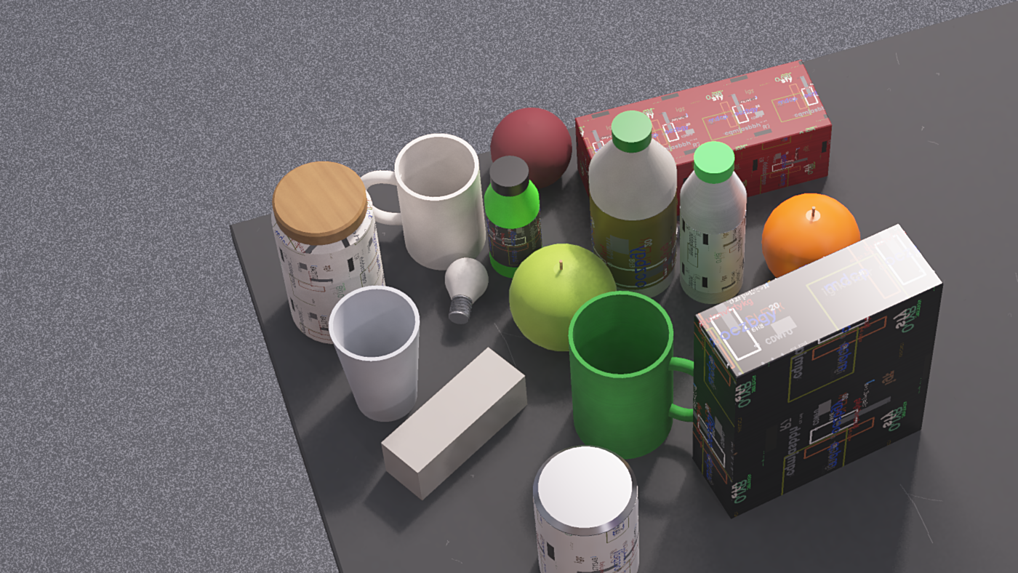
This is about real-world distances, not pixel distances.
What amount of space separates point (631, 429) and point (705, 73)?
1.474 meters

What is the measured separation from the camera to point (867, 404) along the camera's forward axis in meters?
1.850

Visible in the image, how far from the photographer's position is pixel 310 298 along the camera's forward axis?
194.4 cm

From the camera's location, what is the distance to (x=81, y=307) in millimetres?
3139

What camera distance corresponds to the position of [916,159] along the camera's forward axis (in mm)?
2072

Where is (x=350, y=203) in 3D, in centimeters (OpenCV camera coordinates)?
(-11.9, -6.2, 189.2)

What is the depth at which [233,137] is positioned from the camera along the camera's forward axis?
3.282 meters

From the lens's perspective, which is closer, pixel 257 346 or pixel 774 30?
pixel 257 346

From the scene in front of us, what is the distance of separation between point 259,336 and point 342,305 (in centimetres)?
121.7

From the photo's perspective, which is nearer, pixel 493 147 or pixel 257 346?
pixel 493 147

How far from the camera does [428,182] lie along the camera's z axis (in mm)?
2038

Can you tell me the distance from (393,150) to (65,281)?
0.448 m

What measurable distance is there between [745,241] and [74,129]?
4.886ft

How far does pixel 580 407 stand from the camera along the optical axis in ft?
6.214

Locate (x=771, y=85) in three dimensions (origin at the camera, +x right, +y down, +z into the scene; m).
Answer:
(0.211, -0.162, 2.038)

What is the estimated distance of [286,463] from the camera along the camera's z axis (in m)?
2.994

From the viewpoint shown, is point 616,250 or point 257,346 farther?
point 257,346

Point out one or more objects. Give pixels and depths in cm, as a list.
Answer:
- mug (430, 215): 197.4 cm
- bulb (465, 287): 198.8 cm
